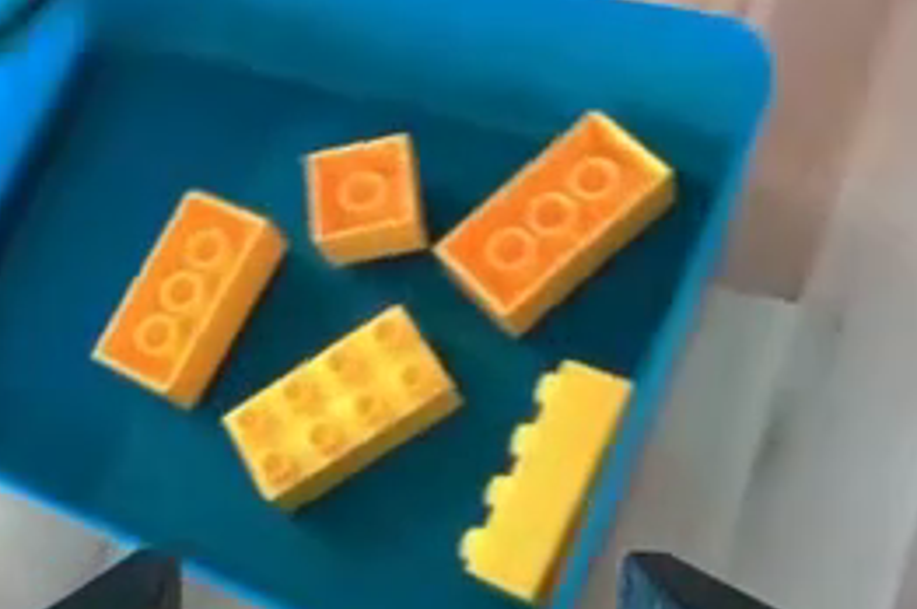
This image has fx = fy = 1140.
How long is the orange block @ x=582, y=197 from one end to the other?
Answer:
6.6 cm.
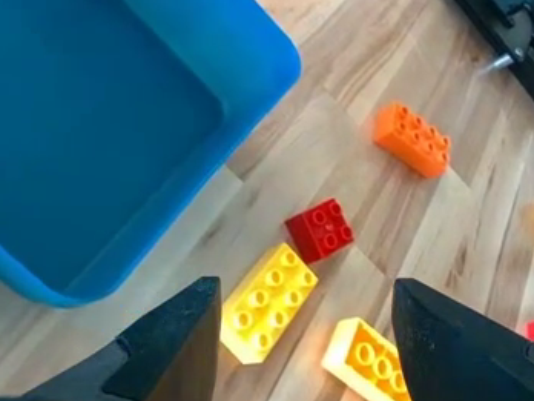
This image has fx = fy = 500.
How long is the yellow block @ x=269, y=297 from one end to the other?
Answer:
6.6 cm.
